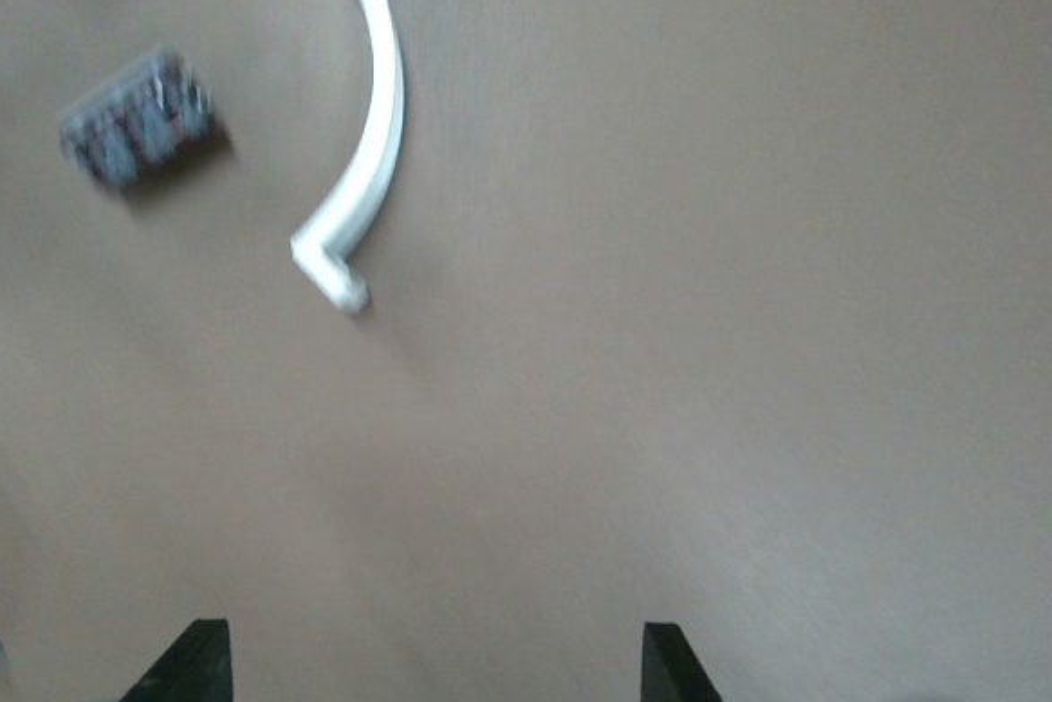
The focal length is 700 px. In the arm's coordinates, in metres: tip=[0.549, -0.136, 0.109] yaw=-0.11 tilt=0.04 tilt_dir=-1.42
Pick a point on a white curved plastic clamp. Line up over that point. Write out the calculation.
White curved plastic clamp: pixel (336, 226)
Where the gripper would land: (452, 516)
Offset right in the image ~ -0.036 m
Offset up in the image ~ 0.111 m
Image right, in the arm's axes = (cos(yaw), sin(yaw)) = (cos(-0.11), sin(-0.11)) = (0.994, -0.110)
Image up, in the arm's axes = (-sin(yaw), cos(yaw)) = (0.110, 0.994)
Move = offset right * image right + offset up * image up = -0.036 * (0.994, -0.110) + 0.111 * (0.110, 0.994) = (-0.024, 0.114) m
New position = tip + move = (0.549, -0.136) + (-0.024, 0.114) = (0.525, -0.022) m
Length of the move = sqrt((-0.024)**2 + 0.114**2) = 0.116 m
Already lined up (within 0.02 m)? 0.116 >= 0.02, so no
